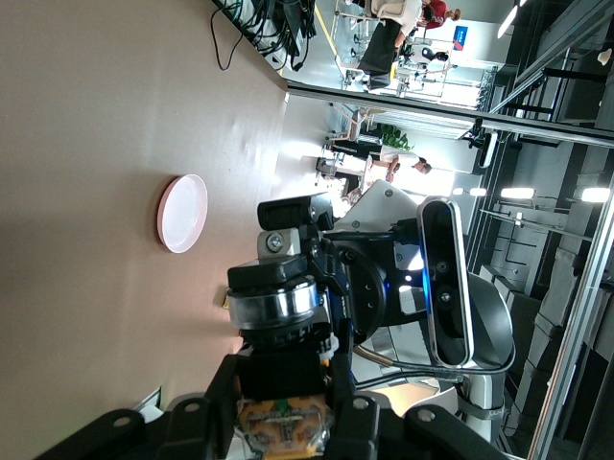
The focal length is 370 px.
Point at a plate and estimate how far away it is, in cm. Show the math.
Position in the image: (182, 211)
Endpoints: (175, 252), (188, 175)
Span in the image = sqrt((188 - 175)^2 + (252 - 175)^2) = 78 px
Real span ≈ 18.9 cm
Distance from the camera = focal length * real span / span in the image = 370 * 18.9 / 78 = 89.7 cm
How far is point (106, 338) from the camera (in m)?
0.73
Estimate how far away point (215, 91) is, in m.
0.93
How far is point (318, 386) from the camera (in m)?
0.14
